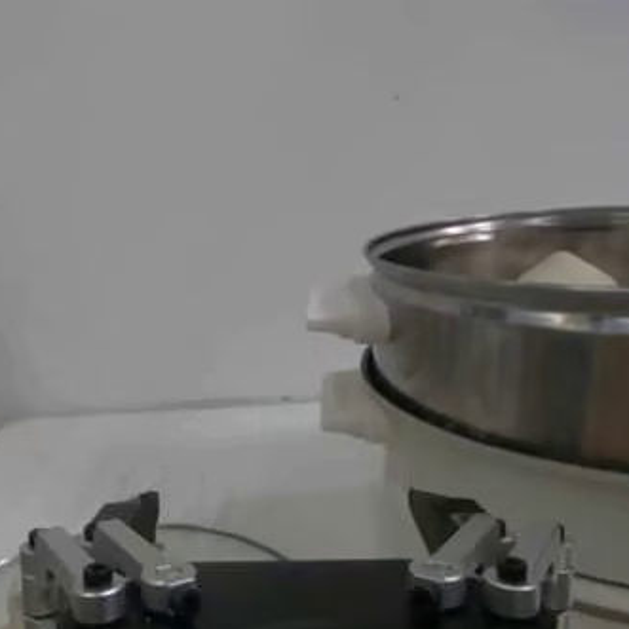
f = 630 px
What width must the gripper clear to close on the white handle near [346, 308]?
about 4.3 centimetres
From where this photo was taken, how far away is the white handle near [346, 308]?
about 33.8 centimetres
